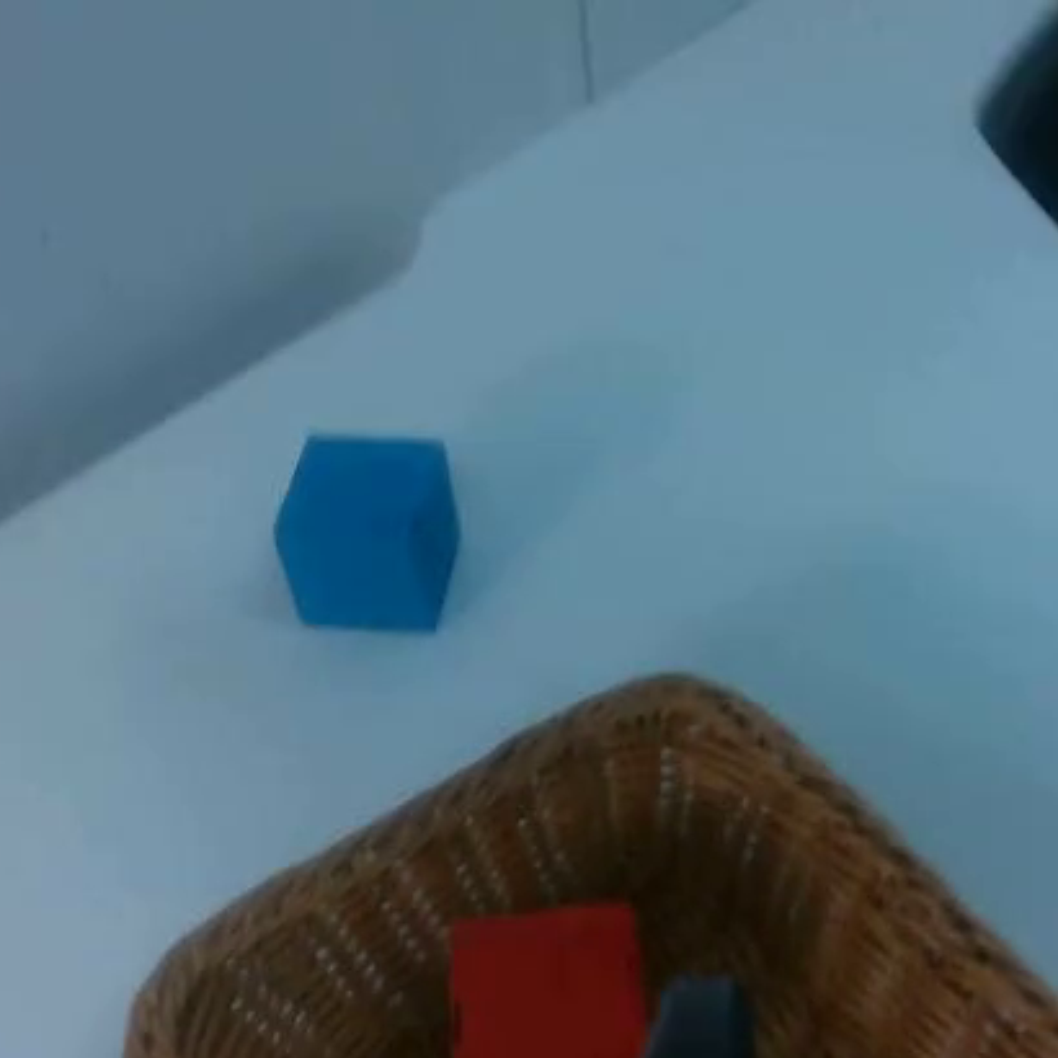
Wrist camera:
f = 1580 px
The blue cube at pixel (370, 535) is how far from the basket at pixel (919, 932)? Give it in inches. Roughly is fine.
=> 9 inches
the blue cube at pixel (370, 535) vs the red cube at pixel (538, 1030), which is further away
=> The blue cube is more distant.
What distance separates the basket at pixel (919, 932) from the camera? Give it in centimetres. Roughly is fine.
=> Maybe 42 centimetres.
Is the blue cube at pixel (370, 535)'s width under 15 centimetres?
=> yes
